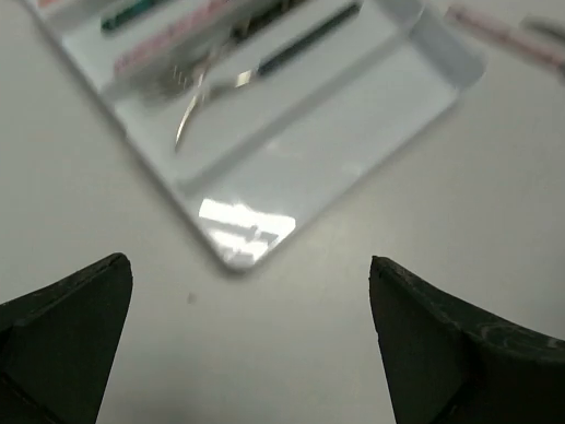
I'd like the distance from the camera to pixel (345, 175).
36.4 centimeters
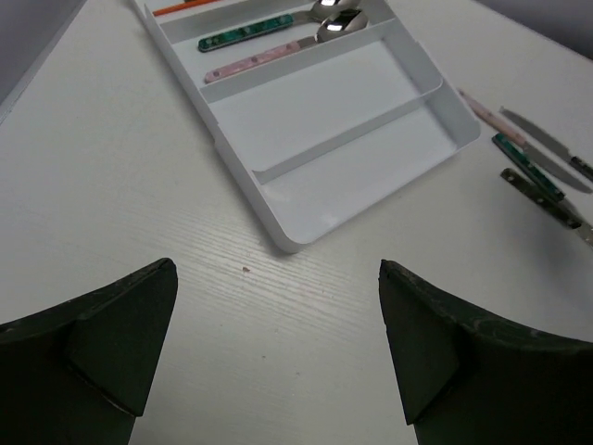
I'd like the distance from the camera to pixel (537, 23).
54.2 centimeters
